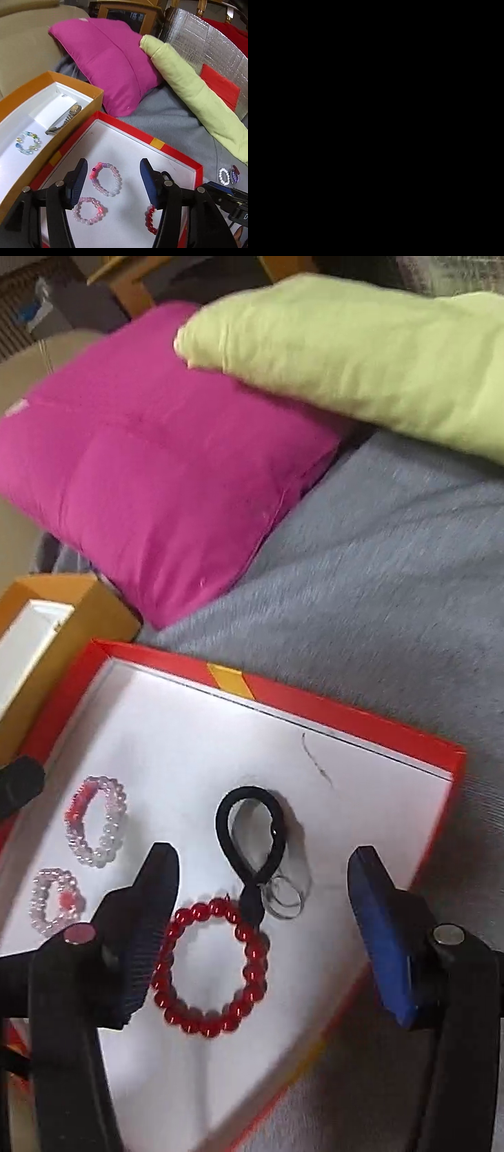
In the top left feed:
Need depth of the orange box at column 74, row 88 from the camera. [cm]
~25.8cm
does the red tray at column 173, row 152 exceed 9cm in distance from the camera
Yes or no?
Yes
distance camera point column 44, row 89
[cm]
~22.6cm
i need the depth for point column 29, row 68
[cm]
~22.9cm
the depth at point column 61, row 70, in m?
~0.318m
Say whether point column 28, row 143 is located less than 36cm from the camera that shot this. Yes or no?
Yes
